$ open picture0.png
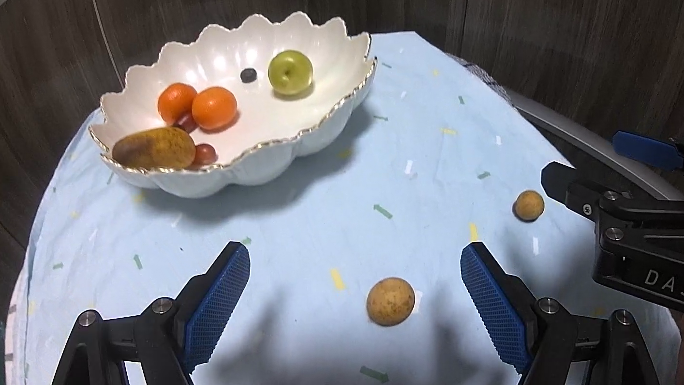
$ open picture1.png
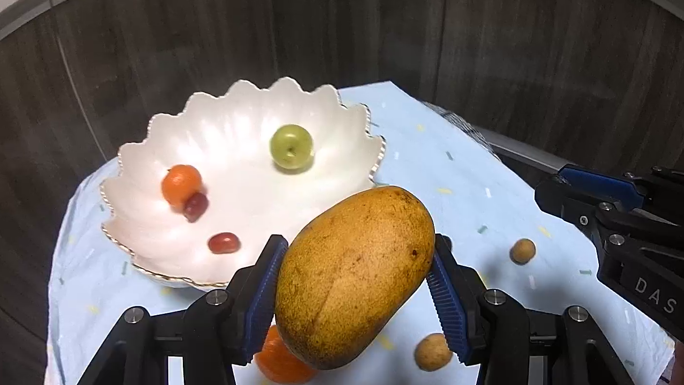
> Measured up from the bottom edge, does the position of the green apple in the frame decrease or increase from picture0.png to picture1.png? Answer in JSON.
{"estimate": "decrease"}
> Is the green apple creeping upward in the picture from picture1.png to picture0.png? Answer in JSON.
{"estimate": "yes"}
